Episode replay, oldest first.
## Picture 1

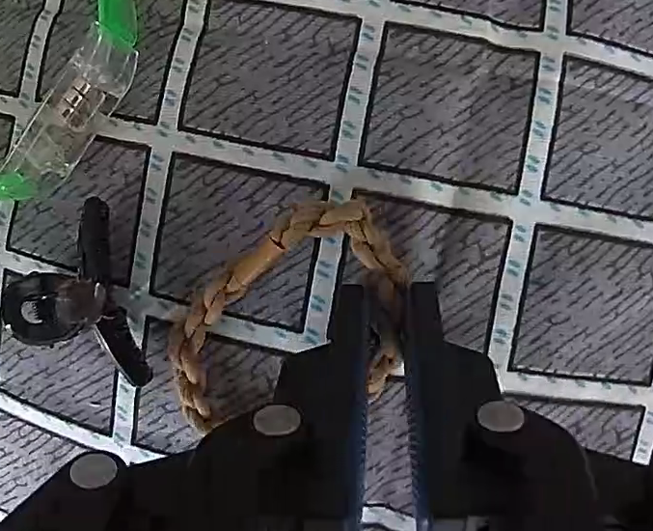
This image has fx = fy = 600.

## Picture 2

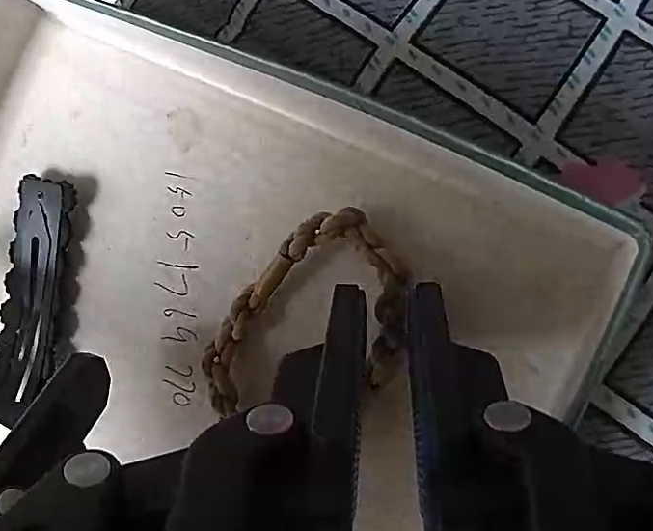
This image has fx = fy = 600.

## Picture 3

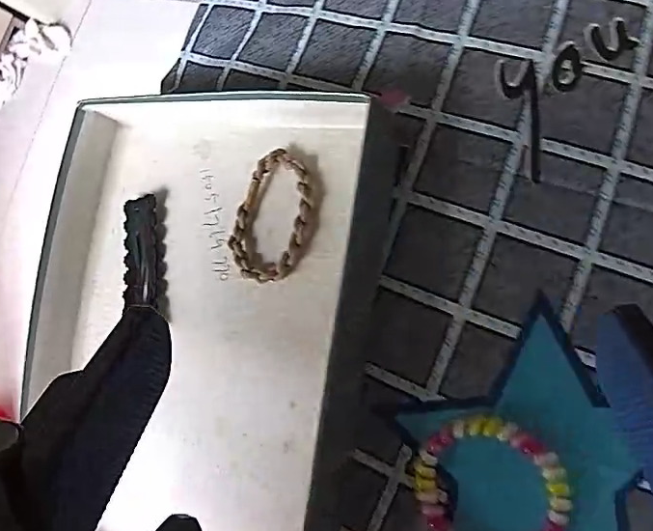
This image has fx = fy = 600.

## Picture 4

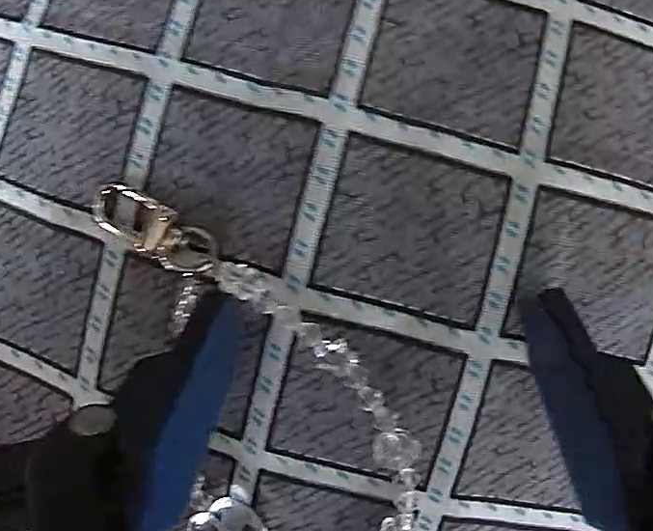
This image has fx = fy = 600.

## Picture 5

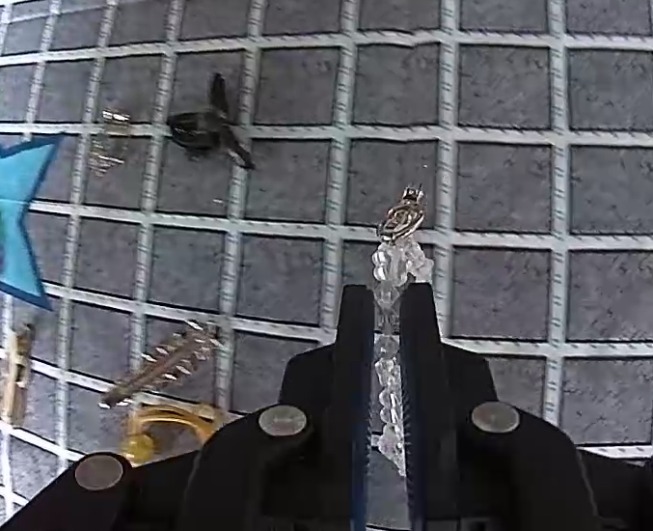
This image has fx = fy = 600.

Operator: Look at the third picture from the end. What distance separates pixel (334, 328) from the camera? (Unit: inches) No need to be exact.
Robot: 9 inches.
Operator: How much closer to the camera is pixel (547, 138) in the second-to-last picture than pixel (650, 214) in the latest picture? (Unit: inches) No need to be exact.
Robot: 3 inches.
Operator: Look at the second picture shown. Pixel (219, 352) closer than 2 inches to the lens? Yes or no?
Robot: No.
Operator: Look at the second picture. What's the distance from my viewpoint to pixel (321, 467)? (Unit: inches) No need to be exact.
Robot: 3 inches.
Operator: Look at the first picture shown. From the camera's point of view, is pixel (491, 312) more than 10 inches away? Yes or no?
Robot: No.
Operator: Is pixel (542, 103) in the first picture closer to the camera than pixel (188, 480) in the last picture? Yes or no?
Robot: No.
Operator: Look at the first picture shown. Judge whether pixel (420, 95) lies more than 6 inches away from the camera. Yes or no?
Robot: No.
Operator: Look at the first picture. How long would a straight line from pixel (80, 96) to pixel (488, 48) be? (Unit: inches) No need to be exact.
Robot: 4 inches.
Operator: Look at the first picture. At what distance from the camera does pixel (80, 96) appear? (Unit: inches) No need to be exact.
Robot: 5 inches.
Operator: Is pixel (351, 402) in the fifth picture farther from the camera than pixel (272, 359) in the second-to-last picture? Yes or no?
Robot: No.
